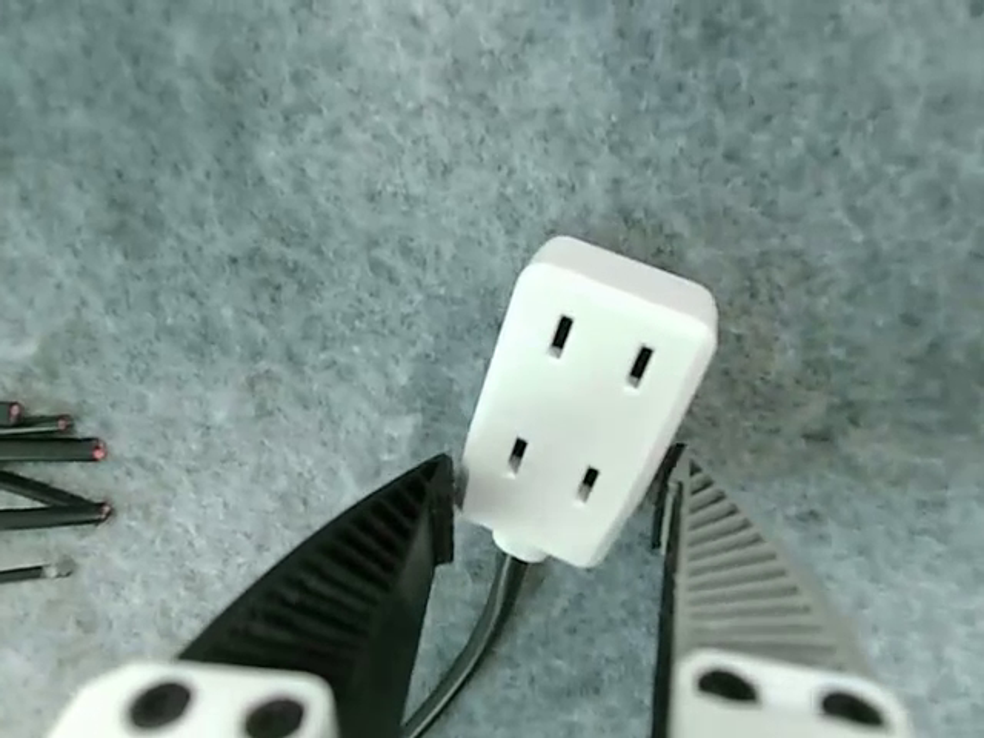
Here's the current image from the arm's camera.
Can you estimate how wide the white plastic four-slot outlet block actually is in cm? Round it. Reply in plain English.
The true width of the white plastic four-slot outlet block is 3 centimeters.
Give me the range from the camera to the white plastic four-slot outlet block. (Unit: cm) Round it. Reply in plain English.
The image puts the white plastic four-slot outlet block at a depth of 11 centimeters.
